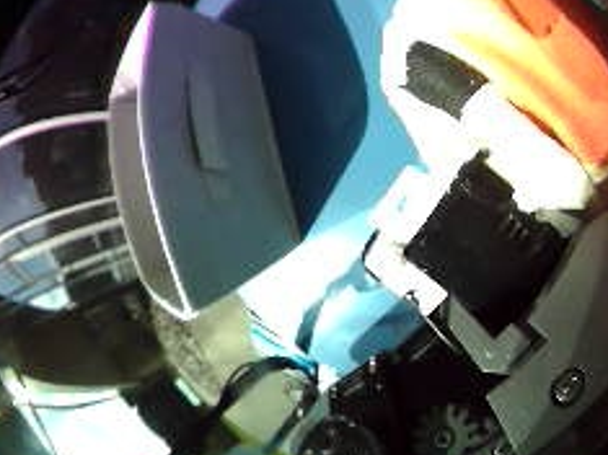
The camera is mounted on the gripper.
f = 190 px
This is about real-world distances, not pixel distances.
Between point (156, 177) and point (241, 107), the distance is 12.4 cm.
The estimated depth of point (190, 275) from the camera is 13.9 cm.
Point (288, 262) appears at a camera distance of 29.1 cm.
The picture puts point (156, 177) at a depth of 11.9 cm.
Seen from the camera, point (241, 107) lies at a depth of 18.9 cm.
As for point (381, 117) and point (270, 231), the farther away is point (270, 231).
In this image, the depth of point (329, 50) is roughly 16.2 cm.
